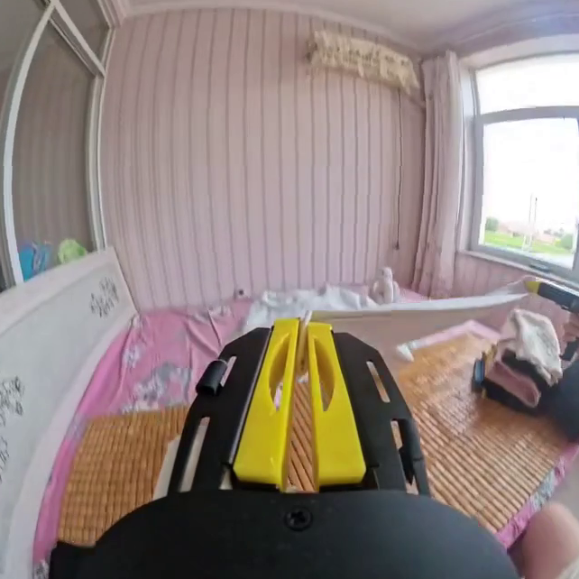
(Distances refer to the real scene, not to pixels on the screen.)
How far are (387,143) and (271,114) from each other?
127.3 cm

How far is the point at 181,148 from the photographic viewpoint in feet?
6.207

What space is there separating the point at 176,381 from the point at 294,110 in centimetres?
238.0

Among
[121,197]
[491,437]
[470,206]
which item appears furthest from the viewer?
[470,206]

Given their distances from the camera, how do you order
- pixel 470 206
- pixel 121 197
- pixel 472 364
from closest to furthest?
pixel 472 364 < pixel 121 197 < pixel 470 206

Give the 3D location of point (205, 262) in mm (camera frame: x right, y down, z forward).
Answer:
(-769, -251, 2264)

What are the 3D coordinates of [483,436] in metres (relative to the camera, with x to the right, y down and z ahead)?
(0.823, 0.601, 0.756)

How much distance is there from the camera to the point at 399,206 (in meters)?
2.684

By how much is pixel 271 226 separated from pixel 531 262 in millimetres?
2577

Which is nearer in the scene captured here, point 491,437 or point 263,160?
point 491,437

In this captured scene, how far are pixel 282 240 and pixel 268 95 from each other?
138.5cm

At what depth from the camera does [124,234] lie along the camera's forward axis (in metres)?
1.941

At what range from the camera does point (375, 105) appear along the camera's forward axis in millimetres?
2248

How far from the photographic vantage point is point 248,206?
2232mm

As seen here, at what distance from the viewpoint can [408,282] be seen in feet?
9.620

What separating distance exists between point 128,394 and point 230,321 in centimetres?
96.3

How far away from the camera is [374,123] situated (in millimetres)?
2307

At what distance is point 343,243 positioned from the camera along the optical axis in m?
2.632

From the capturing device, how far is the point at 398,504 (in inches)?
1.62

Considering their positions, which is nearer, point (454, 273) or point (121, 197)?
point (121, 197)

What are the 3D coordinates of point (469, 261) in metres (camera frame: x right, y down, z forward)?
(1.962, -0.354, 2.366)

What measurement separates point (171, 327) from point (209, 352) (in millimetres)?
539
